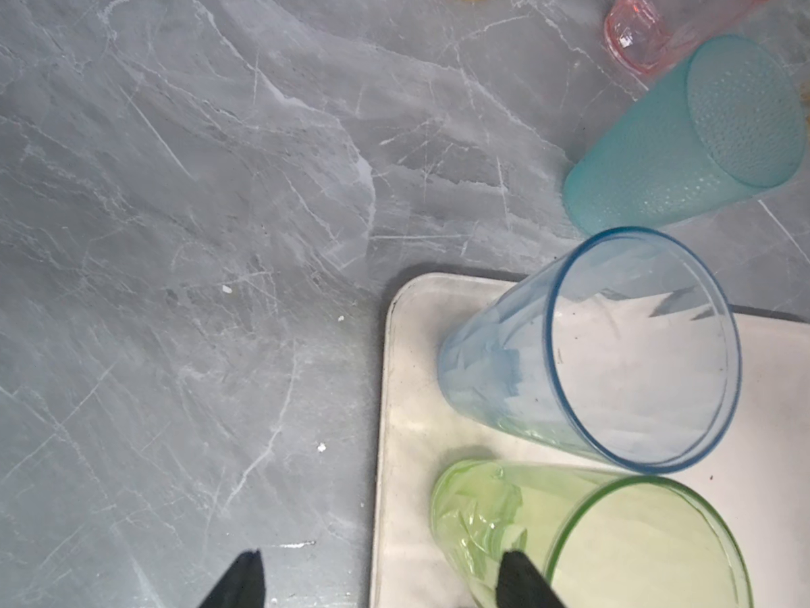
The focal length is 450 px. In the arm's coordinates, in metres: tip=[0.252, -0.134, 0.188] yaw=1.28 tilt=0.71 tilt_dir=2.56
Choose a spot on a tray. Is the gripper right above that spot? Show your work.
Tray: pixel (777, 479)
Going straight down, the gripper lands at: (306, 479)
Gap right in the image ≈ 0.353 m
Gap up in the image ≈ -0.012 m
Image right, in the arm's axes = (cos(yaw), sin(yaw)) = (cos(1.28), sin(1.28)) = (0.287, 0.958)
Image up, in the arm's axes = (-sin(yaw), cos(yaw)) = (-0.958, 0.287)
Move = gap right × image right + gap up × image up = 0.353 × (0.287, 0.958) + (-0.012) × (-0.958, 0.287) = (0.113, 0.335) m
Goal = tip + move = (0.252, -0.134) + (0.113, 0.335) = (0.365, 0.201) m
Length of the move = √(0.113² + 0.335²) = 0.354 m
Lined up (within 0.02 m)? 0.354 ≥ 0.02, so no
